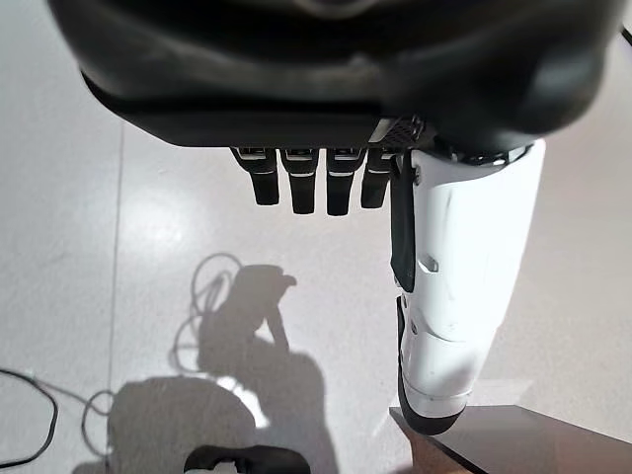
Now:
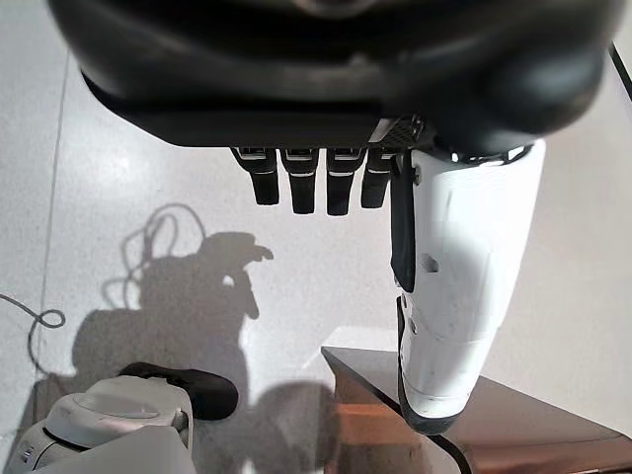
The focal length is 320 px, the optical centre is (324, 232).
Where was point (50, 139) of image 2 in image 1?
[110, 225]
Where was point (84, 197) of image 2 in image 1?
[142, 275]
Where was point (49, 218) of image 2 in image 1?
[112, 300]
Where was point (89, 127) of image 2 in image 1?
[143, 209]
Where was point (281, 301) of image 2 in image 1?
[341, 361]
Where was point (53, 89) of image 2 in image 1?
[110, 178]
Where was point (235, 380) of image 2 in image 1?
[303, 452]
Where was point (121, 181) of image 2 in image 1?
[175, 255]
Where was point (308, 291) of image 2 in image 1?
[367, 347]
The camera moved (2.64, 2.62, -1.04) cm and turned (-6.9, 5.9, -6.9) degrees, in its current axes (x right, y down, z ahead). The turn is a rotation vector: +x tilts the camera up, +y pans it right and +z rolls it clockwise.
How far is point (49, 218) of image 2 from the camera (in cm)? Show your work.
Match in image 1: (112, 300)
Lens distortion: small
Corrected for the turn = (112, 300) rotated by (6.9, -5.9, 6.9) degrees = (60, 235)
Shift in y = 235 − 218 = 17 px
Pixels from centre = 235 − 232 = 3 px
Depth = (focal length × move down − pixels from centre × move ahead) ÷ shift = (320 × 2.62 − 3 × (-1.04)) ÷ 17 = (838.4 − (-3.12)) ÷ 17 = 841.52 ÷ 17 = 49.5 cm
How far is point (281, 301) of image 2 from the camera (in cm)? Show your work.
Match in image 1: (341, 361)
Lens distortion: small
Corrected for the turn = (341, 361) rotated by (6.9, -5.9, 6.9) degrees = (295, 317)
Shift in y = 317 − 301 = 16 px
Pixels from centre = 317 − 232 = 85 px
Depth = (focal length × move down − pixels from centre × move ahead) ÷ shift = (320 × 2.62 − 85 × (-1.04)) ÷ 16 = (838.4 − (-88.4)) ÷ 16 = 926.8 ÷ 16 = 57.9 cm
